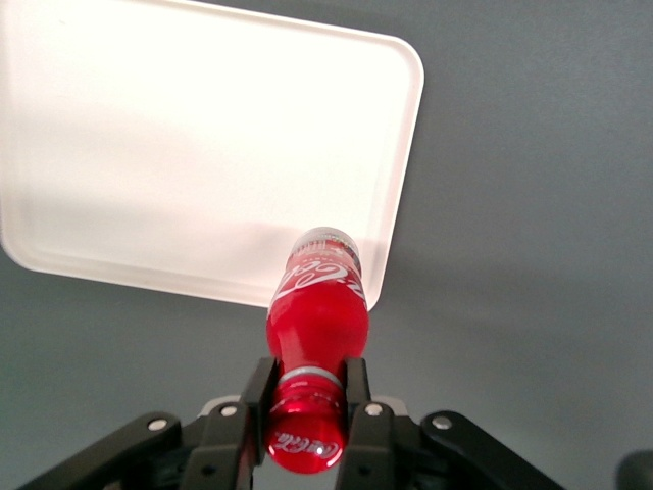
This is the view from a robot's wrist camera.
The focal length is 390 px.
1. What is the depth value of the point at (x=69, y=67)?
34.8 centimeters.
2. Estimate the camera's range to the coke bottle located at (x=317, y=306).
17.6 centimeters.
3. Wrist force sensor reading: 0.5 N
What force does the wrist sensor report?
The wrist sensor reports a force of 0.5 N.
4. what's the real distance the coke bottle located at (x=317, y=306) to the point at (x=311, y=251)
6.7 centimeters.
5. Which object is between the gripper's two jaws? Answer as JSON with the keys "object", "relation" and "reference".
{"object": "red bottle", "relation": "between", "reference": "gripper jaws"}
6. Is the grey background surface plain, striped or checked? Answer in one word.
Plain
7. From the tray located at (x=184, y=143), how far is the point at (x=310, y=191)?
12.6 centimeters.
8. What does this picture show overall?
A black robotic gripper has a red Coca-Cola bottle between its jaws, beside a pale tray on a grey surface.
